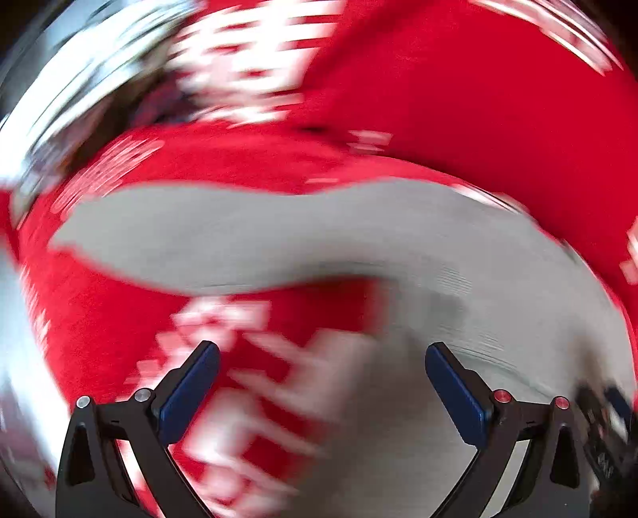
In camera coordinates, the spot at pixel x=481, y=100 has a depth of 20.4 centimeters.
In camera coordinates, the spot at pixel x=464, y=425 has a depth of 6.4 centimeters.
In camera coordinates, the spot at pixel x=482, y=369 has a depth of 12.6 centimeters.
In camera coordinates, the spot at pixel x=346, y=297 has a depth of 16.2 centimeters.
